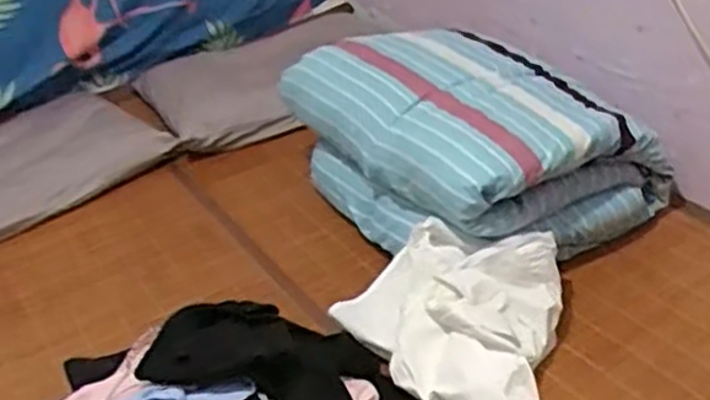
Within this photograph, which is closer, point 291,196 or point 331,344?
point 331,344

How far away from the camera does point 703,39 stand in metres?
1.499

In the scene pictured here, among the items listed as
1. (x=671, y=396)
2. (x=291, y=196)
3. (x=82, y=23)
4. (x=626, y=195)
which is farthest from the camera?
(x=82, y=23)

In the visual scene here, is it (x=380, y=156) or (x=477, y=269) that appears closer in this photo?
(x=477, y=269)

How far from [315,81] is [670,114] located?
0.743 meters

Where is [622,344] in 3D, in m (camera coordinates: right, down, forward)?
(0.452, 0.244, 1.331)

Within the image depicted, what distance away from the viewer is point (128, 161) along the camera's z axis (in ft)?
6.342

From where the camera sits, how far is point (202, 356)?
110.3 centimetres

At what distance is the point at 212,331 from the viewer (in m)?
1.143

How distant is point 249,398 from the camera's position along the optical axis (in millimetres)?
1047

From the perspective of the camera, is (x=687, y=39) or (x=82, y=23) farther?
(x=82, y=23)

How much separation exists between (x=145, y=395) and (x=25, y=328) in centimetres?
55.5

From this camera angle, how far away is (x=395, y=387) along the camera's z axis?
125.9 centimetres

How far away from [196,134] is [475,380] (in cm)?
109.7

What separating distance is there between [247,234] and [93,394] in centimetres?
49.1

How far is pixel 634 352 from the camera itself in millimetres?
1316

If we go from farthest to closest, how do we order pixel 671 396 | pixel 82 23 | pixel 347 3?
1. pixel 347 3
2. pixel 82 23
3. pixel 671 396

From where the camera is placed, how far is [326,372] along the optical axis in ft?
4.221

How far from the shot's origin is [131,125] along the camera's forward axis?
2.026m

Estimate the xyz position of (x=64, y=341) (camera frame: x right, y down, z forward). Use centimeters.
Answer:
(-48.4, 23.7, 141.9)

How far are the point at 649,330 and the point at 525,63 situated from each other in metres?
0.590

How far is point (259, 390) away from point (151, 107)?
1.346 m

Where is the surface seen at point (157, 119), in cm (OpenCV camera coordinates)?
(-53.0, -21.9, 225.3)
